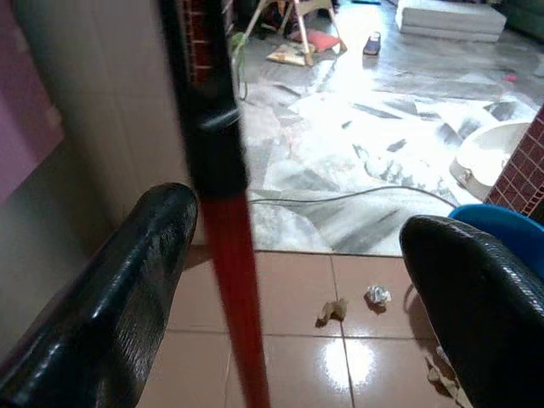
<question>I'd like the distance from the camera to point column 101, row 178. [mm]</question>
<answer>Close to 932mm.</answer>
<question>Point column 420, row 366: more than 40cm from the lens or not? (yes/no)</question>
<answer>Yes</answer>
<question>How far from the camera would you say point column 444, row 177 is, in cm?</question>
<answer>Its depth is about 142.2cm.</answer>
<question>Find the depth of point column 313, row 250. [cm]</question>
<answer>The depth is 110.1cm.</answer>
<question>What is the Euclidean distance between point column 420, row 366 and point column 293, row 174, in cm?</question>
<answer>They're about 79.9cm apart.</answer>
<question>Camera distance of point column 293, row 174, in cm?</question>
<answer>Approximately 138.6cm.</answer>
